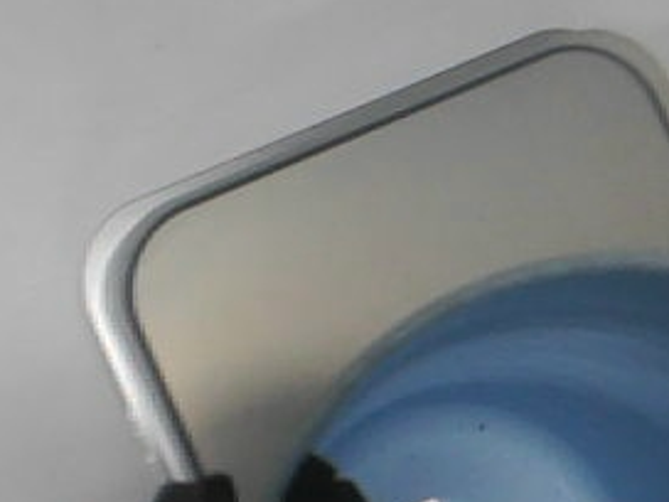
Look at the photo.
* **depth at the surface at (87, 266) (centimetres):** 28.3
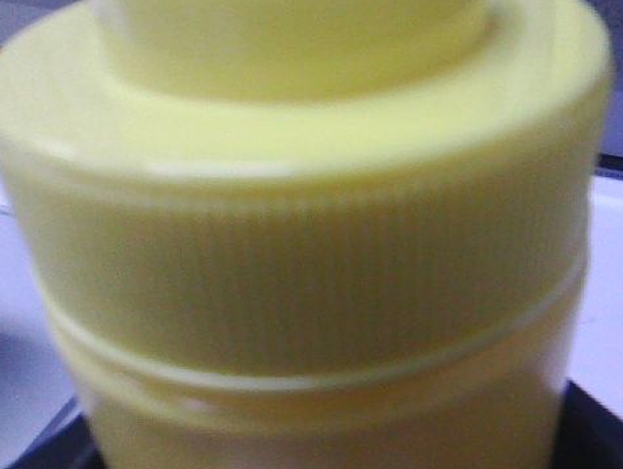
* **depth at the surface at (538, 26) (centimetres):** 7.7
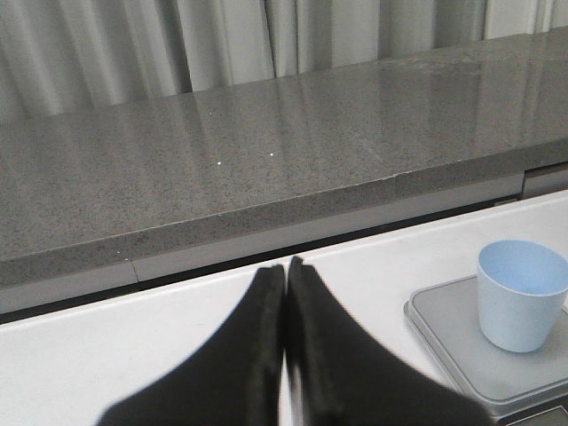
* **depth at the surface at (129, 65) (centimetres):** 108.5
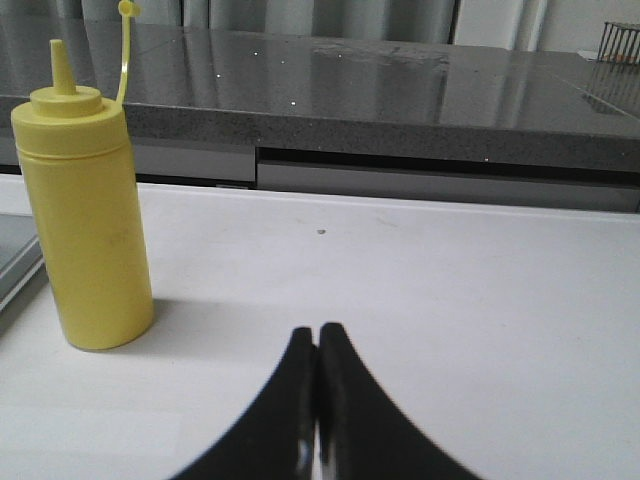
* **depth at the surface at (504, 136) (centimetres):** 54.1
